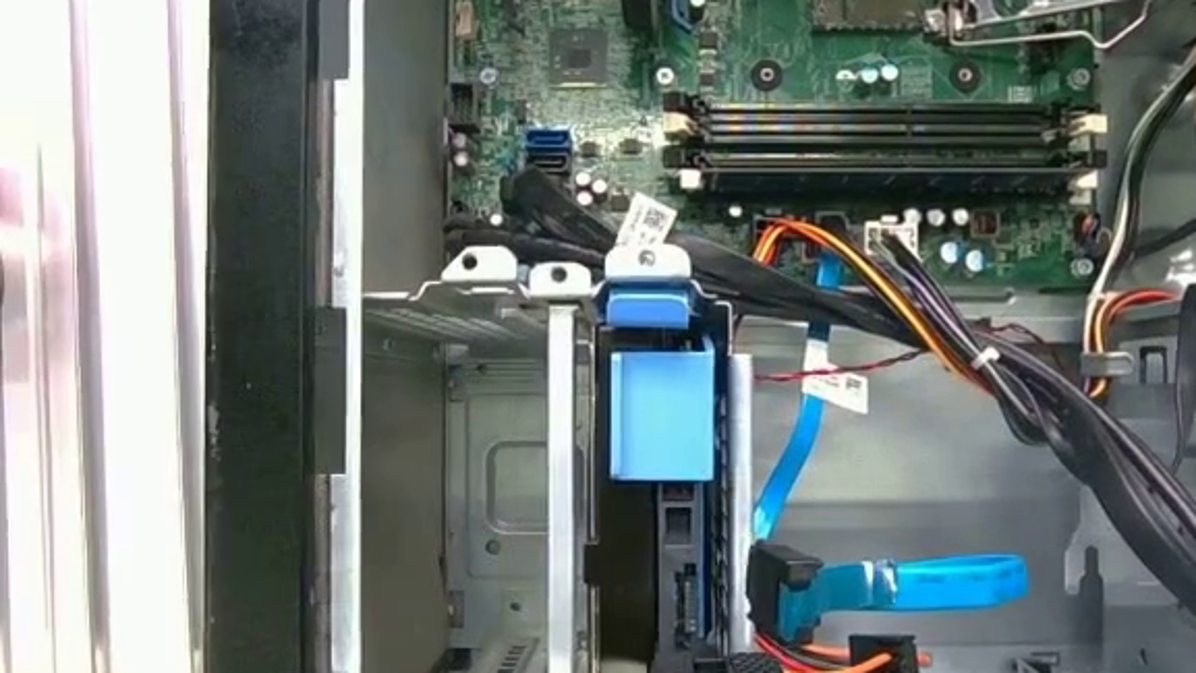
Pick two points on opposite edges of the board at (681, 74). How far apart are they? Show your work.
Physical span: about 24.2 cm
Opposite edges: (451, 70), (1092, 82)
Apparent span = sqrt((1092 - 451)^2 + (82 - 70)^2) = 641 px
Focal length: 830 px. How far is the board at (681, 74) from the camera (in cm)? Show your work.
Distance = focal length * physical span / apparent span = 830 * 24.2 / 641 = 31.3 cm
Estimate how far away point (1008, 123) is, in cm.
30.1
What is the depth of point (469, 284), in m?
0.173
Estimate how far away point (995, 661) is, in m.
0.320
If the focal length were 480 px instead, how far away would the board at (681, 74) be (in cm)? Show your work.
Distance = focal length * physical span / apparent span = 480 * 24.2 / 641 = 18.1 cm
